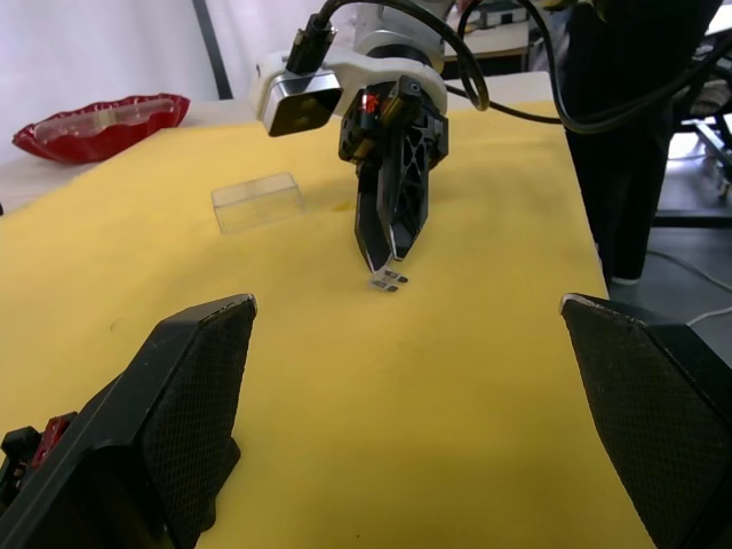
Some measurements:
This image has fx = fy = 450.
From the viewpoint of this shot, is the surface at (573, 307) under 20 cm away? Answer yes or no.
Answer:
Yes
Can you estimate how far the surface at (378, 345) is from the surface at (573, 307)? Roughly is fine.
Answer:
12 cm
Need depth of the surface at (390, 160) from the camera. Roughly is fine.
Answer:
25 cm
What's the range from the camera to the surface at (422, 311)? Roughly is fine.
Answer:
22 cm
